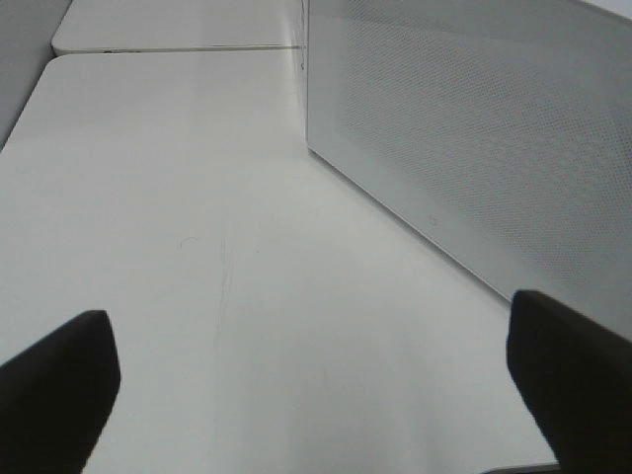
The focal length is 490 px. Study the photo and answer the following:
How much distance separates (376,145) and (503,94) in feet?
0.48

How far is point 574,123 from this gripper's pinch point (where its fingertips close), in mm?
253

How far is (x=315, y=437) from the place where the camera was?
1.162 ft

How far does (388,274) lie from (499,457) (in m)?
0.17

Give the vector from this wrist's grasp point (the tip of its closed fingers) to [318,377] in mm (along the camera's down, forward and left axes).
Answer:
(96, 263, -3)

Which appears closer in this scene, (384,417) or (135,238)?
(384,417)

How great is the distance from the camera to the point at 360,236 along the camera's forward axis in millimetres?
482

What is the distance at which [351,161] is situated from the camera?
0.50m

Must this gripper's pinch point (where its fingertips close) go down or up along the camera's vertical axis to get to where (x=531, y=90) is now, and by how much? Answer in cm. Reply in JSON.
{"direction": "up", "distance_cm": 11.1}

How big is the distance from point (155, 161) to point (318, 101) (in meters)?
0.20

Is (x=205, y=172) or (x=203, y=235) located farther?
(x=205, y=172)

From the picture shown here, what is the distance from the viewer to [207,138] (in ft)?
1.89

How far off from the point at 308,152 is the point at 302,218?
0.10m

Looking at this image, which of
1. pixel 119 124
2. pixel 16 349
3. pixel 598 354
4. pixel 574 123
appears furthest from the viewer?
pixel 119 124

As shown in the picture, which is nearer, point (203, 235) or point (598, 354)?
point (598, 354)

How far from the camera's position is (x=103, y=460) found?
34.2 cm

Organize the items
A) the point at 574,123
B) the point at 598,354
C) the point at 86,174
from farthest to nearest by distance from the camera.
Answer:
the point at 86,174, the point at 574,123, the point at 598,354

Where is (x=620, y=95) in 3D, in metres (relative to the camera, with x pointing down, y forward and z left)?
(-0.066, 0.270, -0.168)

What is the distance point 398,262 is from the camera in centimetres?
46.1

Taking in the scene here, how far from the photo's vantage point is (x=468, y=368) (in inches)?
15.44

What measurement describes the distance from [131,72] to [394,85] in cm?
42.1

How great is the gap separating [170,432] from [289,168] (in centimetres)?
29.3

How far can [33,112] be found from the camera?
603 mm

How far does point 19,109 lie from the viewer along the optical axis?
60.4cm

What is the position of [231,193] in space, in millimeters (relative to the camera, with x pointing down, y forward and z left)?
(-24, 518, 88)

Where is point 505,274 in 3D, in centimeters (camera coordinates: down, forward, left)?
(4.9, 41.1, -16.0)

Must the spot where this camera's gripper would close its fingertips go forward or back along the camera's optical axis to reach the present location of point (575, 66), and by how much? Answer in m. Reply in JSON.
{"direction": "forward", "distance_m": 0.161}
